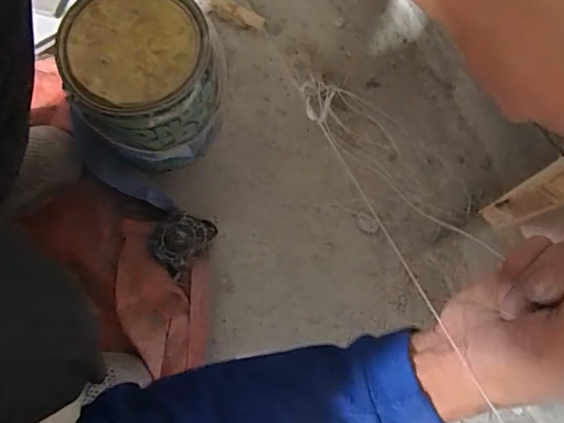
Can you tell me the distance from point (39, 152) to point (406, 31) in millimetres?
560

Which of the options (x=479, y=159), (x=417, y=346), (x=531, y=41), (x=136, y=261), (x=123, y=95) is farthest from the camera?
(x=479, y=159)

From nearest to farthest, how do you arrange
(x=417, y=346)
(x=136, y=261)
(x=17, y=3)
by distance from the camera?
1. (x=417, y=346)
2. (x=17, y=3)
3. (x=136, y=261)

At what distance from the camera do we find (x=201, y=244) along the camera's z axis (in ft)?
2.105

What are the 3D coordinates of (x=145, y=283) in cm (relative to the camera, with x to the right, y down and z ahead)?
(-17.7, 9.4, 64.2)

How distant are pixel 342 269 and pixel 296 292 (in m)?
0.072

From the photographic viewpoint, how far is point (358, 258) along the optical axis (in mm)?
696

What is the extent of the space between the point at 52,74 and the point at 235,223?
0.354 meters

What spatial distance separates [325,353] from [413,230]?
0.420 meters

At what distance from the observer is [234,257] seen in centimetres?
67.9

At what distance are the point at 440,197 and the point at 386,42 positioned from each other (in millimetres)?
255

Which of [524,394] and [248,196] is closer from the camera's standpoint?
[524,394]

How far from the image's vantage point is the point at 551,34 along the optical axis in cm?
22.6

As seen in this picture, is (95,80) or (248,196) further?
(248,196)

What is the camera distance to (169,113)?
21.01 inches

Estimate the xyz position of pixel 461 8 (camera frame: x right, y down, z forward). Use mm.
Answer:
(84, -95, 238)

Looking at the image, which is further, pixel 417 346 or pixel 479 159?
pixel 479 159

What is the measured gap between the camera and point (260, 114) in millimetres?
726

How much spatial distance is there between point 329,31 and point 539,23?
58.7 centimetres

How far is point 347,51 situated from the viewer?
77.5cm

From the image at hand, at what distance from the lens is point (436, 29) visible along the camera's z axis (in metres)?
0.713

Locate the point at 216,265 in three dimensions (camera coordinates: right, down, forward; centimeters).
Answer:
(-8.9, 7.3, 67.2)

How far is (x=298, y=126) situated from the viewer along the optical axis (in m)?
0.720
